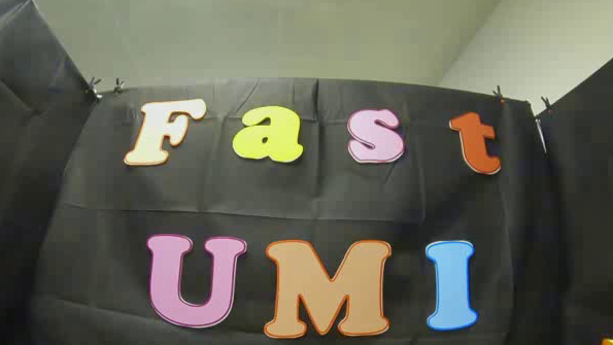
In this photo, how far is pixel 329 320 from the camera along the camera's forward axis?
2.289 ft

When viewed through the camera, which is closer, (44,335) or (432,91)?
(44,335)

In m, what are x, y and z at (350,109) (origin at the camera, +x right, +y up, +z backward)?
(0.154, 0.246, -1.093)

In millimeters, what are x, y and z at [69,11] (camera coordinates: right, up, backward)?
(-1530, 1369, -1550)

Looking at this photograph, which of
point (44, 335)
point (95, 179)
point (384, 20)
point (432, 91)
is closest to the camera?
point (44, 335)

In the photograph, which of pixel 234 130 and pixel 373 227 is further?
pixel 234 130

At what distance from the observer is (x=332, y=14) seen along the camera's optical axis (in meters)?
2.018

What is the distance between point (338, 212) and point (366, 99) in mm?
509

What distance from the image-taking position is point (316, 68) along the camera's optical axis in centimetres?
241.5

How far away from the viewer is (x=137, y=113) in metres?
1.080

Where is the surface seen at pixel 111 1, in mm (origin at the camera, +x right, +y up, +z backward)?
(-1188, 1357, -1591)

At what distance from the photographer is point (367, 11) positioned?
1.988 meters

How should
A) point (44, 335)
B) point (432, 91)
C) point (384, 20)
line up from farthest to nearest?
point (384, 20) > point (432, 91) > point (44, 335)

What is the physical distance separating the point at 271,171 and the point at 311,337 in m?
0.530

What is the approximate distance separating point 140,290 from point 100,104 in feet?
2.925

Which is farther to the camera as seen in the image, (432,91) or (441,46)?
(441,46)

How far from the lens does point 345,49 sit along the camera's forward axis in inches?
89.65

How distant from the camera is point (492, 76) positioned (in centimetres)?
165.9

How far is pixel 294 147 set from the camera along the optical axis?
0.993m

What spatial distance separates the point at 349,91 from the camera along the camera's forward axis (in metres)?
1.149

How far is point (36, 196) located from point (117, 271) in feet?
1.406

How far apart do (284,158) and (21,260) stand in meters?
0.918

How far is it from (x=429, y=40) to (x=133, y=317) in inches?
100.96
